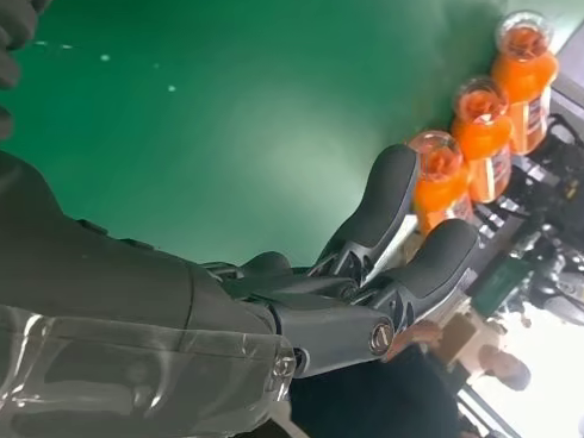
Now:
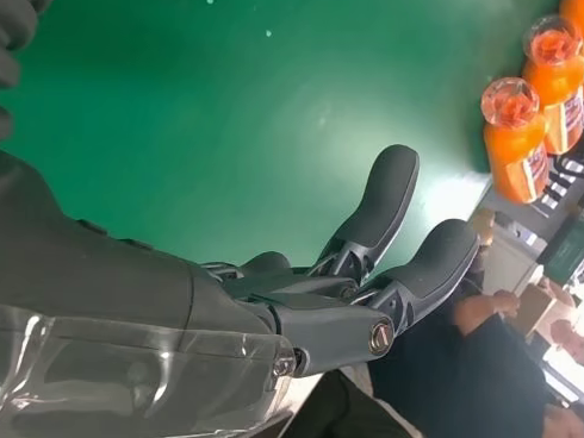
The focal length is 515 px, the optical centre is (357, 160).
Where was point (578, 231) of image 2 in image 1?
[507, 267]
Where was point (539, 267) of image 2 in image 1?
[467, 298]
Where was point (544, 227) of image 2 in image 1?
[476, 259]
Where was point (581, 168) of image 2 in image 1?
[515, 207]
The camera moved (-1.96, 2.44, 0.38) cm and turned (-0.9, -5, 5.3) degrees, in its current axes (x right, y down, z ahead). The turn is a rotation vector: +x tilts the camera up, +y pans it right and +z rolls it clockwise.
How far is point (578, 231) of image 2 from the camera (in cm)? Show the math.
In image 1: (507, 267)
Lens distortion: small
Without the rotation = (507, 267) rotated by (0.9, 5, -5.3) degrees = (566, 245)
Disparity in y = 245 - 231 = 14 px
Pixels from centre = 245 - 160 = 85 px
Depth = (focal length * move down - pixels from centre * move ahead) / disparity = (515 * 2.44 - 85 * 0.38) / 14 = (1256.6 - 32.3) / 14 = 1224.3 / 14 = 87.5 cm
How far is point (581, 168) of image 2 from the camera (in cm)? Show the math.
In image 1: (515, 207)
Lens distortion: small
Without the rotation = (515, 207) rotated by (0.9, 5, -5.3) degrees = (569, 183)
Disparity in y = 183 - 168 = 15 px
Pixels from centre = 183 - 160 = 23 px
Depth = (focal length * move down - pixels from centre * move ahead) / disparity = (515 * 2.44 - 23 * 0.38) / 15 = (1256.6 - 8.74) / 15 = 1247.86 / 15 = 83.2 cm
